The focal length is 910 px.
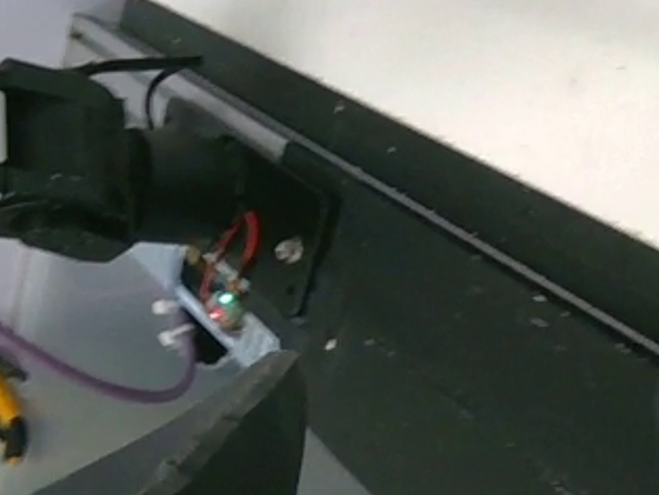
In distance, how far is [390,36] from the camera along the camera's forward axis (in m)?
0.441

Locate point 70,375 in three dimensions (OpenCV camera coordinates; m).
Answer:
(-0.193, 0.099, 0.739)

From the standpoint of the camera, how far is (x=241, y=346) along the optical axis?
53.3 cm

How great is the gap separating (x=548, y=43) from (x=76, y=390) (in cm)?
50.2

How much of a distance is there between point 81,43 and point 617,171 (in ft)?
1.841

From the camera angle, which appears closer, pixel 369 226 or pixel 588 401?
pixel 588 401

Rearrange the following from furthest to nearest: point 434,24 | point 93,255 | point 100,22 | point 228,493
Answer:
point 100,22 > point 93,255 > point 434,24 > point 228,493

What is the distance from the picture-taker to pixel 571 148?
34.3 cm

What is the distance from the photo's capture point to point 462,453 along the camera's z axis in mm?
382

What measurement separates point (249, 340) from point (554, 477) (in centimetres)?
23.1

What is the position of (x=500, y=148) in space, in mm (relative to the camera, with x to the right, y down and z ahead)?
(72, -42, 375)

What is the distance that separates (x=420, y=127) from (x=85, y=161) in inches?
6.34

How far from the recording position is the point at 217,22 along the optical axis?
586 millimetres

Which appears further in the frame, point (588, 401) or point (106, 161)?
point (106, 161)

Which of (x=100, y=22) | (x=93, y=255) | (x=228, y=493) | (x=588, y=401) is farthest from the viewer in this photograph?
(x=100, y=22)

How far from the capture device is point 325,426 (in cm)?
46.0

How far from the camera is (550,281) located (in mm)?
351

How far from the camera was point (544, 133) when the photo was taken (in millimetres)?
355

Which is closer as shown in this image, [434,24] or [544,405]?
[544,405]

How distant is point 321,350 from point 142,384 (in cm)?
21.2

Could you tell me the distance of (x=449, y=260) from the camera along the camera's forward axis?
398mm

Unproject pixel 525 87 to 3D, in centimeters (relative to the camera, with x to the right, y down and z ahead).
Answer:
(8.1, -6.6, 36.5)

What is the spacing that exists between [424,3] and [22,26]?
1.474 ft
